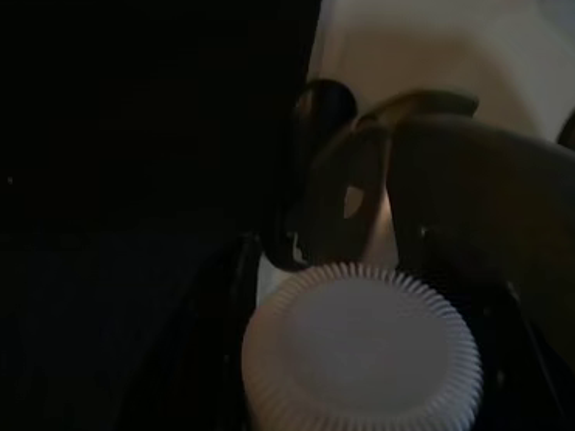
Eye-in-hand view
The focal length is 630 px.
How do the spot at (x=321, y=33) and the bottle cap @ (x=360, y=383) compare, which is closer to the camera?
That's the bottle cap @ (x=360, y=383).
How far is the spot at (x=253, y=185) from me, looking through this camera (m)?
0.573 m.
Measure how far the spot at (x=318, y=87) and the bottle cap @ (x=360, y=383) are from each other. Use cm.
roughly 49.8 cm
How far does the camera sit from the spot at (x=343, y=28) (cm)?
Maybe 55.0 cm.
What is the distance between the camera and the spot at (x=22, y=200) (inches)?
The camera is 22.0 in from the spot at (x=22, y=200).
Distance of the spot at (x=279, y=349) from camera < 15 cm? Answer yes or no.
yes
